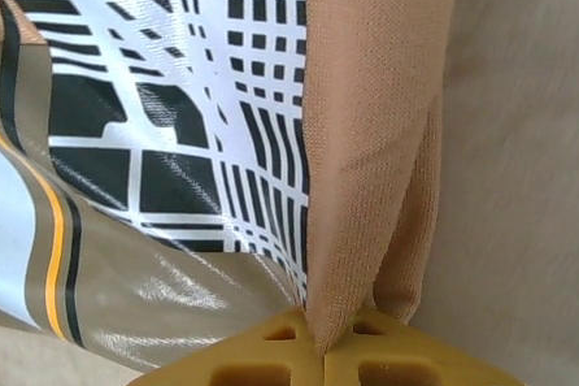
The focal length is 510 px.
<question>In this wrist-cam shot, is the graphic at [173, 8] right of the fingers?
(A) Yes (B) No</question>
<answer>B</answer>
<question>How far is the graphic at [173, 8] in front of your fingers, counting only the direction they point?
(A) 2.4 centimeters (B) 3.5 centimeters</question>
<answer>A</answer>
<question>What three-part shift, in the hand's frame, reaches the t-shirt at [373, 33]?
(A) 0.6 centimeters right / 5.6 centimeters up / 0.5 centimeters back (B) 0.6 centimeters right / 5.6 centimeters down / 0.5 centimeters back</question>
<answer>A</answer>
